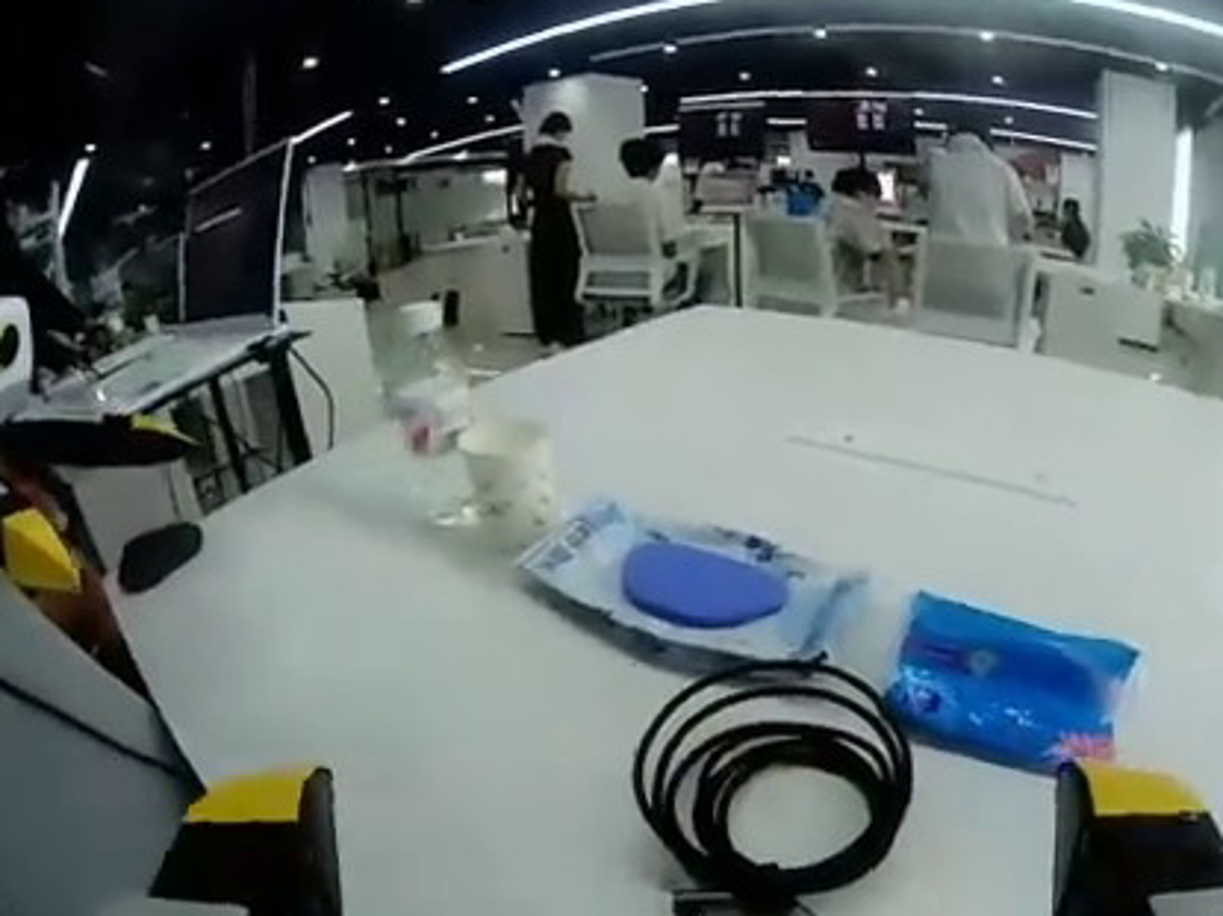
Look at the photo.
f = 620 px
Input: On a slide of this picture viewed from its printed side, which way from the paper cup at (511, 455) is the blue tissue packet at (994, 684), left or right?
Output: right
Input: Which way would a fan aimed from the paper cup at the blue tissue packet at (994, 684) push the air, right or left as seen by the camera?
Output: right
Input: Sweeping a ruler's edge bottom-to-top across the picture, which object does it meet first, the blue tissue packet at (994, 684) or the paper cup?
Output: the blue tissue packet
